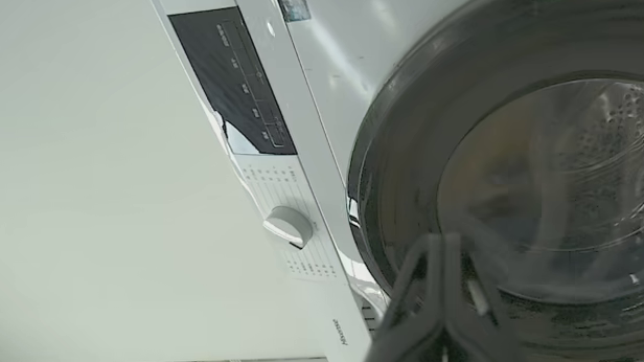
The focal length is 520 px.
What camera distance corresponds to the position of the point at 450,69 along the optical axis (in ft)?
1.358

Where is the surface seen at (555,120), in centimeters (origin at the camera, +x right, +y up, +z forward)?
(22.7, 6.2, 48.1)

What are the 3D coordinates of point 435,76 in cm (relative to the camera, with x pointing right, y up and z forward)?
(9.1, 8.5, 41.9)

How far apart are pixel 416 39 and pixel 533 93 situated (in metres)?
0.117

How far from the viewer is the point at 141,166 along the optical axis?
1.427 m

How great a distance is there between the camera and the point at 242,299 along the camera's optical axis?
65.29 inches

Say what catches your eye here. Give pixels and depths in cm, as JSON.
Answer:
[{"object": "knob", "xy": [291, 227], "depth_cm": 61.5}]

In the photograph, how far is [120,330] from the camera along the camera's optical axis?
1.901m

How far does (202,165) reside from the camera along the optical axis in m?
1.379

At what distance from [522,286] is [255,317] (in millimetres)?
1222

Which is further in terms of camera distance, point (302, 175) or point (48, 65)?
point (48, 65)

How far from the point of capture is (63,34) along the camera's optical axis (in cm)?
125.4

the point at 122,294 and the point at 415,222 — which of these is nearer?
the point at 415,222

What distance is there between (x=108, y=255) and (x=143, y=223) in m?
0.212

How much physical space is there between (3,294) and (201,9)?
177.2 centimetres

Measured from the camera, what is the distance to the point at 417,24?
443mm

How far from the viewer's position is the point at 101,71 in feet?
4.224
